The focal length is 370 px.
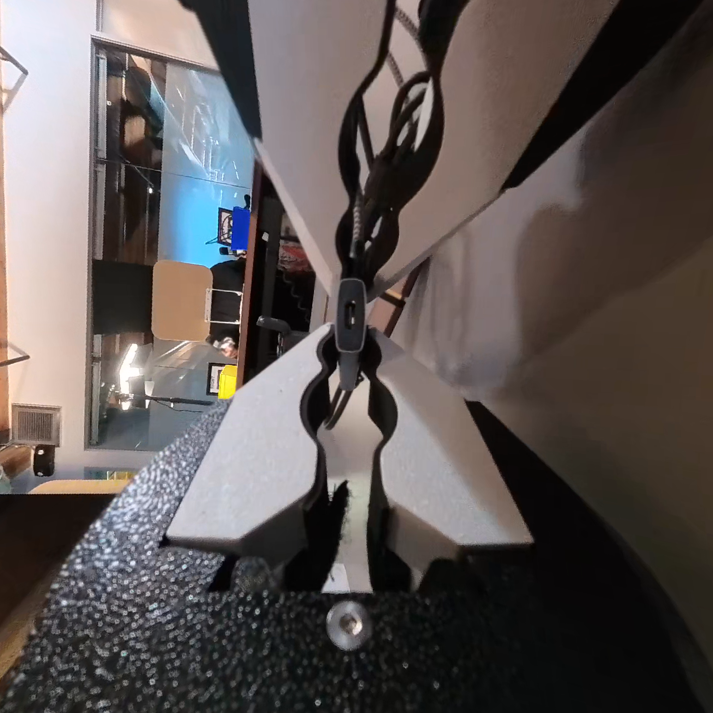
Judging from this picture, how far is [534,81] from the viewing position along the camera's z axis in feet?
0.247

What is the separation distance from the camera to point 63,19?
3090mm

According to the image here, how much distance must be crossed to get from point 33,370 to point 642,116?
4.584m

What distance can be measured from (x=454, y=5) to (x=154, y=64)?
4.535 m

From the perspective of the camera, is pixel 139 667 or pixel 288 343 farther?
pixel 288 343

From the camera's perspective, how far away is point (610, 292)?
91 millimetres

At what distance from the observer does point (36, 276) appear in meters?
3.323

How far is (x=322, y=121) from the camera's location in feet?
0.273

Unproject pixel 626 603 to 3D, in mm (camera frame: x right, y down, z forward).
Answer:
(41, 37, 56)

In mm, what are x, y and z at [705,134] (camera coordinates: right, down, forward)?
(68, -43, 76)

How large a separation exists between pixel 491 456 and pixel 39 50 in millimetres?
4759

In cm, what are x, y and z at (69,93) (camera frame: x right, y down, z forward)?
(-246.9, -224.5, 317.8)

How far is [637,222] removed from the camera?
0.087m

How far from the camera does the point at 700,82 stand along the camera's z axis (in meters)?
0.078

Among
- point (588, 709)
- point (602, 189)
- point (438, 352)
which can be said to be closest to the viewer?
point (588, 709)

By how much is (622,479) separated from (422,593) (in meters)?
0.056

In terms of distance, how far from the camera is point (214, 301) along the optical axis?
1.703m

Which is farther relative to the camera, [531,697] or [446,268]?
[446,268]

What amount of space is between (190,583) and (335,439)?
1.017 ft

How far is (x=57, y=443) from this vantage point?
3.545 meters

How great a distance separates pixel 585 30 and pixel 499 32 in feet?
0.048

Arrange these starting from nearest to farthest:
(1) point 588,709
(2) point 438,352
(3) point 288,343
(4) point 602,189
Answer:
(1) point 588,709 < (4) point 602,189 < (2) point 438,352 < (3) point 288,343

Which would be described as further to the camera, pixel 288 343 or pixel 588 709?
pixel 288 343
